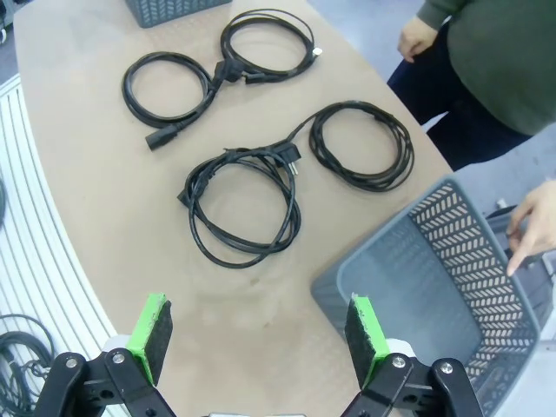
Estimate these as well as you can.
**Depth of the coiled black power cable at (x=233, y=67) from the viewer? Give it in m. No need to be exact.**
0.45 m

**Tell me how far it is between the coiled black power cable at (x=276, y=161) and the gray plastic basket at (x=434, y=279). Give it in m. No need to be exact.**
0.31 m

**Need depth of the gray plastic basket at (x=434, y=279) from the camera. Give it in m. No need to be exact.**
0.45 m

